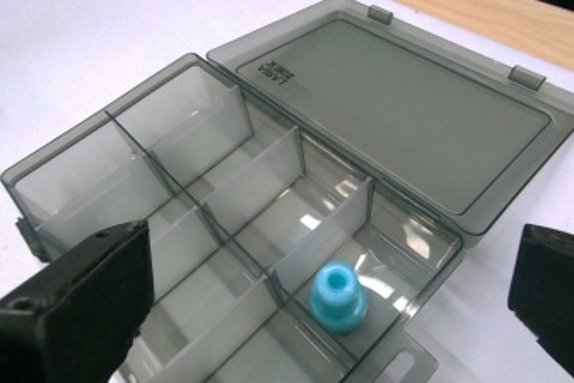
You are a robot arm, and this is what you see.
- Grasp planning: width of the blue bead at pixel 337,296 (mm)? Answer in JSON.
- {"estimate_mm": 24}
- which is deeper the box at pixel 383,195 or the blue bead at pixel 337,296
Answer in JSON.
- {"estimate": "box"}
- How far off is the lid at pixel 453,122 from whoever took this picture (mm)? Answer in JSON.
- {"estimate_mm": 224}
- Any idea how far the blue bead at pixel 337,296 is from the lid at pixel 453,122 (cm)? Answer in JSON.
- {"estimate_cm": 14.1}
